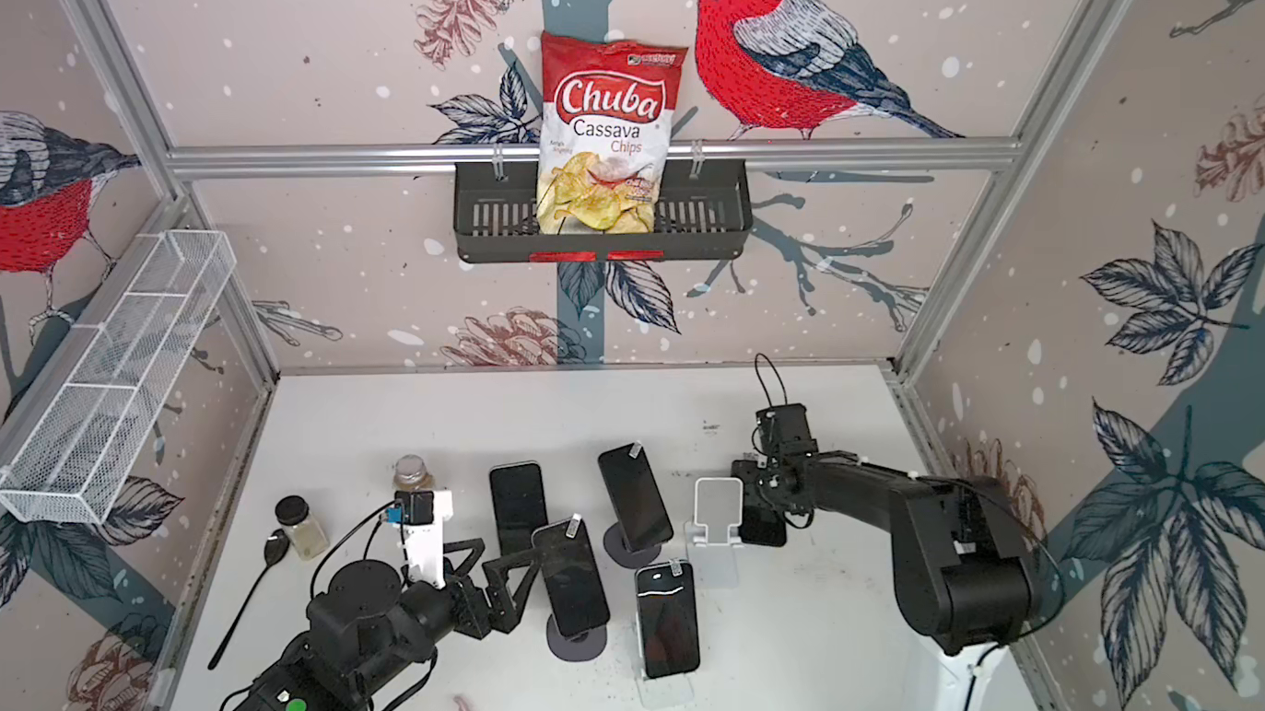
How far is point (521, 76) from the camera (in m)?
0.898
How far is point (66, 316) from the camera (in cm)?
78.9
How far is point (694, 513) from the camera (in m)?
0.936
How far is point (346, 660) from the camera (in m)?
0.525
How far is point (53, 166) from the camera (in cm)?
77.6
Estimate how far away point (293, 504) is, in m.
0.933
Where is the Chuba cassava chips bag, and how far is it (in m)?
(606, 111), 0.843 m
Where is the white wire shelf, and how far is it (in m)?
(112, 405), 0.769 m
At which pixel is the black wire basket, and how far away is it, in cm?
(704, 211), 95.9 cm
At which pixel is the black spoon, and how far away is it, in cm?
(275, 546), 99.0 cm
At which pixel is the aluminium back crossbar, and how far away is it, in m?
(486, 157), 0.925 m
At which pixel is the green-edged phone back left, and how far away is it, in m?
(520, 503), 0.897 m
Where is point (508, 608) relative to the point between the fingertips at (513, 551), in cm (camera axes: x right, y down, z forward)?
0.0, 3.6, -8.8
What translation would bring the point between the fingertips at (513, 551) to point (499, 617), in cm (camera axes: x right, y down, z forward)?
-0.8, 4.5, -8.7
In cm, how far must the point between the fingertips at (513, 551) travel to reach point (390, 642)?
18.8
